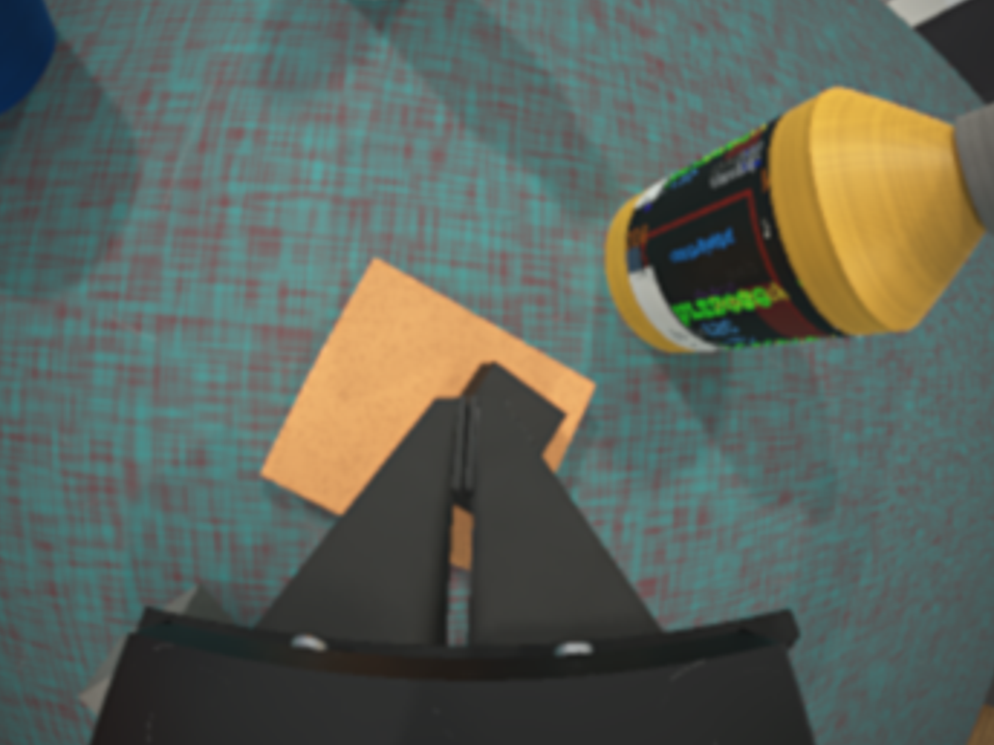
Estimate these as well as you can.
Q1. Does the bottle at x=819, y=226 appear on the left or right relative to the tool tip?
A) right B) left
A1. A)

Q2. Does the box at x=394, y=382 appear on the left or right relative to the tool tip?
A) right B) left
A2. B)

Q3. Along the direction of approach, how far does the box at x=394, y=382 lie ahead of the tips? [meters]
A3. 0.013 m.

